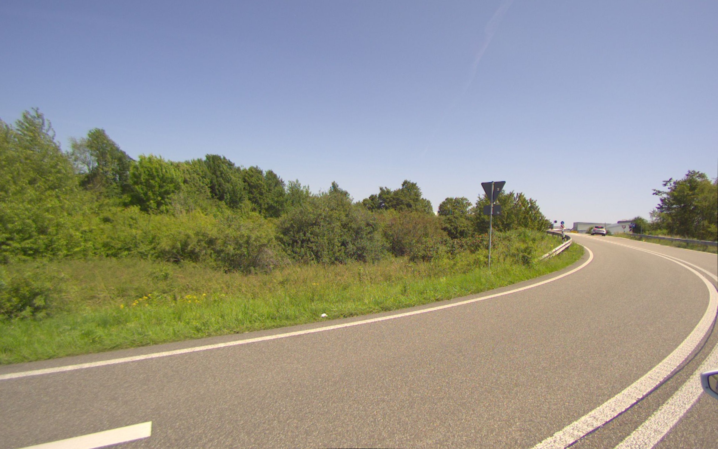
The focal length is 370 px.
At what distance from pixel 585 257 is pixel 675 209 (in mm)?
39037

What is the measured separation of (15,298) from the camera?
577 centimetres

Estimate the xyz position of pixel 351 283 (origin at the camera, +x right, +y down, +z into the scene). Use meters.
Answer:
(-0.27, 1.38, 9.46)

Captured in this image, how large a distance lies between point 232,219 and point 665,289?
2216 cm

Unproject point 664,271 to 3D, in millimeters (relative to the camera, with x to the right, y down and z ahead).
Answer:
(10778, 1513, 13107)

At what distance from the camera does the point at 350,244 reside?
21714mm

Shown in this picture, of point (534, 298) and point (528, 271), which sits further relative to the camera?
point (528, 271)

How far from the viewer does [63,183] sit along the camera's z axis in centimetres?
2483

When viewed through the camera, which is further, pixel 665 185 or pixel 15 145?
pixel 665 185

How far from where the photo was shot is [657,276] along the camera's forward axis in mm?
11760

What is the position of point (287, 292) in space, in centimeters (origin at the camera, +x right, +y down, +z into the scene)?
(-174, 147, 868)

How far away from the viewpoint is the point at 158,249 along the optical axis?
20.1m

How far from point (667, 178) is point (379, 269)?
51679 mm

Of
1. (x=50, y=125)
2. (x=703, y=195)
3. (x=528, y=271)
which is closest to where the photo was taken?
(x=528, y=271)

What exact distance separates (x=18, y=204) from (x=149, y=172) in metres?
38.7

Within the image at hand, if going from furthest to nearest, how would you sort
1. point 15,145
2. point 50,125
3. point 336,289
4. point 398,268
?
point 50,125 > point 15,145 > point 398,268 > point 336,289

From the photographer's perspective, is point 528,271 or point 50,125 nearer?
point 528,271

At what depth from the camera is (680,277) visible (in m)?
11.7

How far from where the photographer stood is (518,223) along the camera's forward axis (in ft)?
120

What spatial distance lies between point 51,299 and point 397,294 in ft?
20.7

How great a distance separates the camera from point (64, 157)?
23.6 metres

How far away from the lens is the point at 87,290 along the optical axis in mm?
8079

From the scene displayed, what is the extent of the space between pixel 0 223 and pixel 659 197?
220ft
